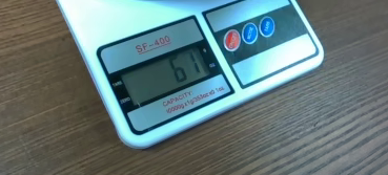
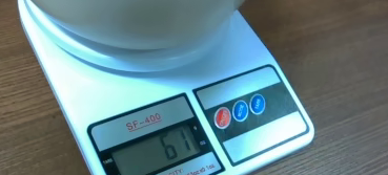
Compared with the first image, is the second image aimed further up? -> yes
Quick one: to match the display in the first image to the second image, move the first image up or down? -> down
